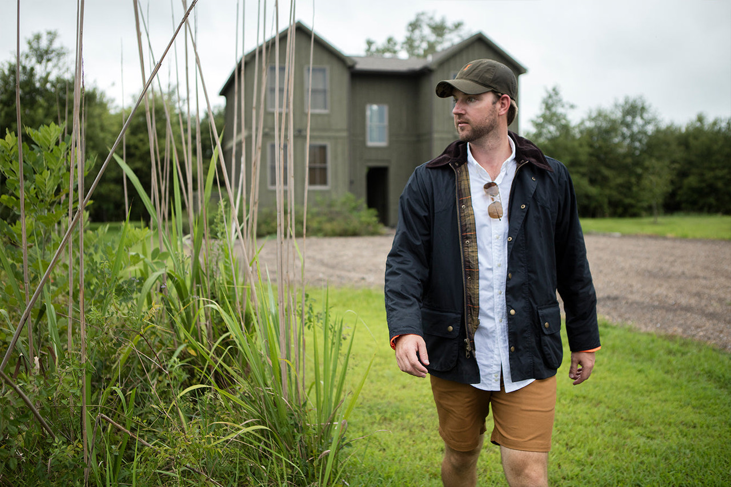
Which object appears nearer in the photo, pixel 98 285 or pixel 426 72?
pixel 98 285

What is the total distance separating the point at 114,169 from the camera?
21.3 meters

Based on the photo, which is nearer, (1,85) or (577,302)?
(577,302)

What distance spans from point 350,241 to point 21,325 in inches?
526

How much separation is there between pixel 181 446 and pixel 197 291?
1.18 m

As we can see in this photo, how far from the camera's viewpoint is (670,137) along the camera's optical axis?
37.0m

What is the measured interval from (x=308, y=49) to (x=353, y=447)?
17743 millimetres

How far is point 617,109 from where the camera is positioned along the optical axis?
39.2 metres

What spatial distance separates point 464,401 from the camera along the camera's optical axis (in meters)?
2.31

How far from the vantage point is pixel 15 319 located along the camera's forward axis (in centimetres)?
264

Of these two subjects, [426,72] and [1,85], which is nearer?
[1,85]

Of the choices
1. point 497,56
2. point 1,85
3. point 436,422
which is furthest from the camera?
point 497,56

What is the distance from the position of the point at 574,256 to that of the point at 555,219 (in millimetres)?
189

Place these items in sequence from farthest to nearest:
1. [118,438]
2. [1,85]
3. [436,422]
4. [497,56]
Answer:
[497,56]
[1,85]
[436,422]
[118,438]

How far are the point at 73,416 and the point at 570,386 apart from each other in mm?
3677

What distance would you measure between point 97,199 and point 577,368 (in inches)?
958

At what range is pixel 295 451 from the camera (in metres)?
2.21

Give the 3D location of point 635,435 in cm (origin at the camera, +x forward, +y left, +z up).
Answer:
(347, -175, -125)

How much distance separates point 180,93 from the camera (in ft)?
8.56

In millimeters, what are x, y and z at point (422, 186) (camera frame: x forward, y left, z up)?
(2344, -251, 248)

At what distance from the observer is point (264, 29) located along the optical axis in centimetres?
244

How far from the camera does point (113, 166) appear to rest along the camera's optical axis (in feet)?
67.7

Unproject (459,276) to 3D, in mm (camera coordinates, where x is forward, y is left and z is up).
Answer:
(2246, -393, -140)
